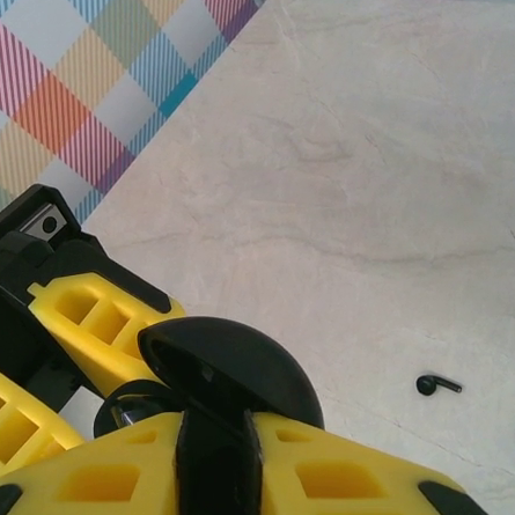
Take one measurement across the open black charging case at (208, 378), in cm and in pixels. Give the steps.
Real size ≈ 2.3 cm
Edge pixels: (208, 420), (210, 317)
Apparent size = sqrt((210 - 208)^2 + (420 - 317)^2) = 103 px
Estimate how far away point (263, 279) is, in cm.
50.3
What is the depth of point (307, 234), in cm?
50.1
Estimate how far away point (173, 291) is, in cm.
56.2
